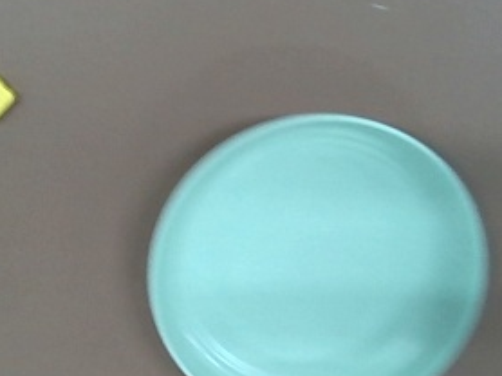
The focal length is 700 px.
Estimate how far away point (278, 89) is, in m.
0.403
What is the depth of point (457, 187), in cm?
39.6
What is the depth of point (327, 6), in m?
0.388
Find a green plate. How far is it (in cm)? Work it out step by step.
Location: (316, 268)
Edges: (147, 272), (488, 272)
Size in the image = 488 - 147 = 341 px
Physical size: about 20.2 cm
Depth = focal length * physical size / size in the image = 700 * 20.2 / 341 = 41.5 cm
